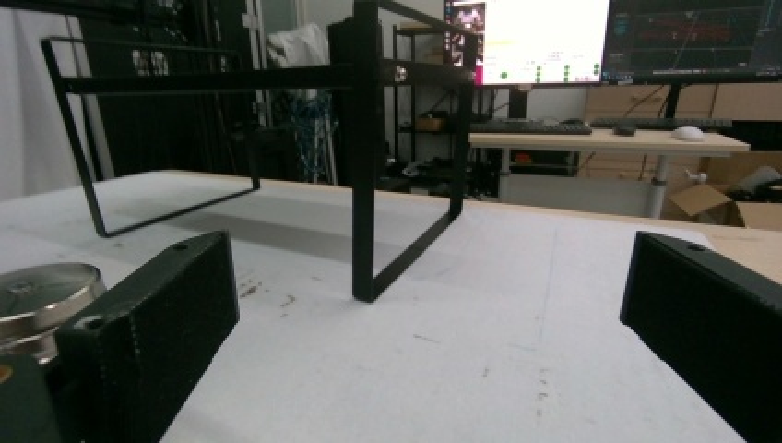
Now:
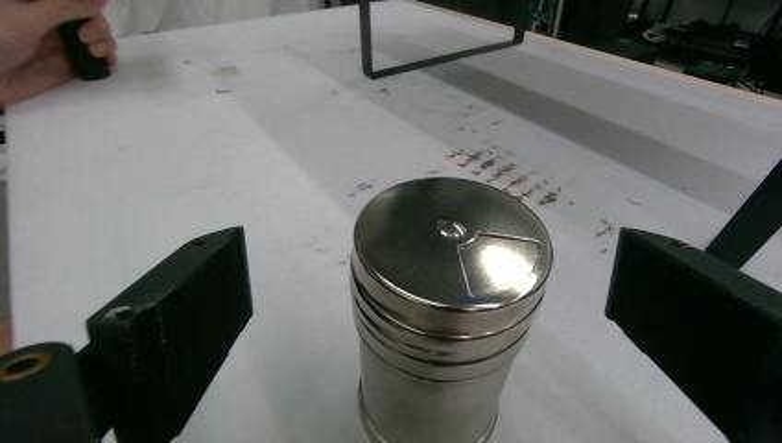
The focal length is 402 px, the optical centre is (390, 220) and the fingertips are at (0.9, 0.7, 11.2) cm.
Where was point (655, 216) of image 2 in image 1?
[329, 284]
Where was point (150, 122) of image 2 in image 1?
out of view
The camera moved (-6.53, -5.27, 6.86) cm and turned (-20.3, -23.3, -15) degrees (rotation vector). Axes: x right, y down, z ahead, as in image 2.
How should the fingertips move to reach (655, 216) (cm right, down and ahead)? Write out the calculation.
In image 1: (329, 284)
Lens distortion: small
Without the rotation = (329, 284) rotated by (20.3, 23.3, 15) degrees = (500, 143)
Shift in x = 500 - 655 = -155 px
Pixels from centre = 500 - 390 = 110 px
Depth = (focal length * move right - pixels from centre * move ahead) / shift = (402 * (-6.53) - 110 * 6.86) / (-155) = (-2625.06 - 754.6) / (-155) = -3379.66 / (-155) = 21.8 cm
Right of the camera = (x - centre x) * depth / focal length = (655 - 390) * 21.8 / 402 = 14.4 cm
Down from the camera = (y - centre y) * depth / focal length = (216 - 220) * 21.8 / 402 = -0.2 cm
Offset = (right, down, depth) - fingertips = (14.4, -0.2, 21.8) - (0.9, 0.7, 11.2) = (13.5, -0.9, 10.6) cm
Between the fingers? no
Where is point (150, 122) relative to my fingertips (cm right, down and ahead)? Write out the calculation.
In image 1: out of view, so can't triangulate
Depth: about 29.2 cm
Right of the camera: about -17.6 cm
Down from the camera: about -7.2 cm
Offset = (right, down, depth) - fingertips = (-17.6, -7.2, 29.2) - (0.9, 0.7, 11.2) = (-18.5, -7.9, 18.0) cm
Between the fingers? no
